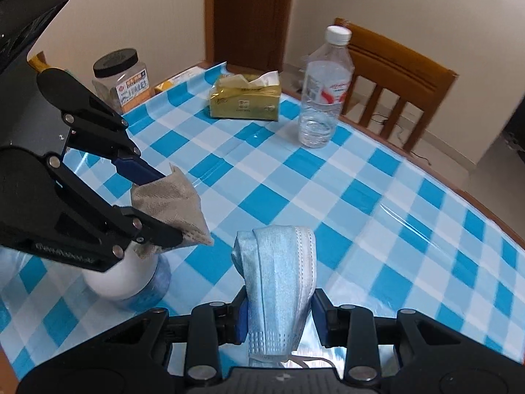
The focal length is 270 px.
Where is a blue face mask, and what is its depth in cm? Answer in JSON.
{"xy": [273, 257], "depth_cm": 13.9}
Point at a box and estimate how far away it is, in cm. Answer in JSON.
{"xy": [228, 102], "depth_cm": 45.3}
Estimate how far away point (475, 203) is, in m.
0.456
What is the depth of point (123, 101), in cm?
40.2
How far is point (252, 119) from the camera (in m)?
0.488
